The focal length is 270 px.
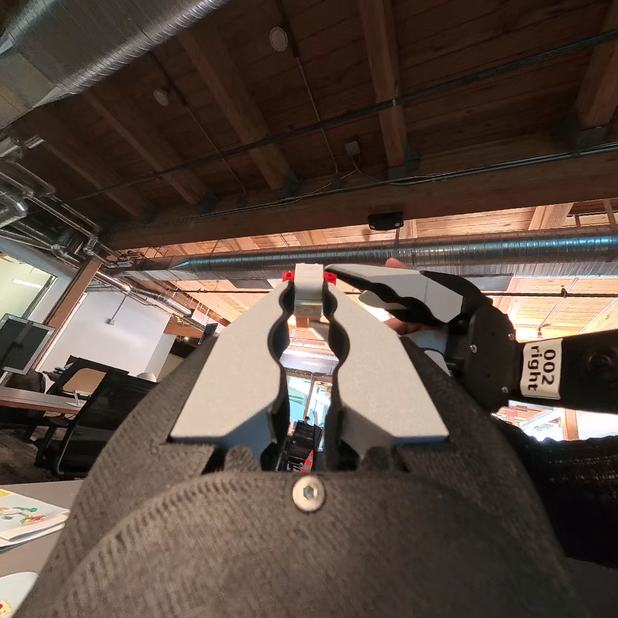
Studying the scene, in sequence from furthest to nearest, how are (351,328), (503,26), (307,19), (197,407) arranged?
(307,19), (503,26), (351,328), (197,407)

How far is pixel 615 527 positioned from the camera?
0.194 metres

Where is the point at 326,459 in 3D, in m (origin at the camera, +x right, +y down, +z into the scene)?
(0.025, 0.214, 0.376)

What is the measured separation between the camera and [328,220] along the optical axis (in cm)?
274.0

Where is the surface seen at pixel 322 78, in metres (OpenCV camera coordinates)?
(0.111, -1.815, 2.137)

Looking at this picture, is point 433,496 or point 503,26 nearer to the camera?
point 433,496

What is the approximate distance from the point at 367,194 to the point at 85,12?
219.1 cm

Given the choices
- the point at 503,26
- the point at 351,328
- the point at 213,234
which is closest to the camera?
the point at 351,328

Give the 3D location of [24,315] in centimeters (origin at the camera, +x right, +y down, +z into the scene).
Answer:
(-513.7, 12.4, 491.3)

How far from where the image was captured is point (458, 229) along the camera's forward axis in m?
3.116

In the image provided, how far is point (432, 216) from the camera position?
233.9 centimetres

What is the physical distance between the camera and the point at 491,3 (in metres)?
1.587

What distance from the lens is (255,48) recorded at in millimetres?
2077

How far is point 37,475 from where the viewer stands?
2.425 metres

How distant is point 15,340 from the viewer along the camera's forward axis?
1.625 metres

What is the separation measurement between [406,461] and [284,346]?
0.061m

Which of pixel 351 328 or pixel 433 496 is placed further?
pixel 351 328

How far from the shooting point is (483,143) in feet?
7.412

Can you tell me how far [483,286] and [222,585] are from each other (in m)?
3.037

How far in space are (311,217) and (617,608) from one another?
111.88 inches

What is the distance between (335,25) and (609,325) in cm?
496.9

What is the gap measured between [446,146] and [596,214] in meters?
1.617

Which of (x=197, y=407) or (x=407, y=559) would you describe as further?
(x=197, y=407)
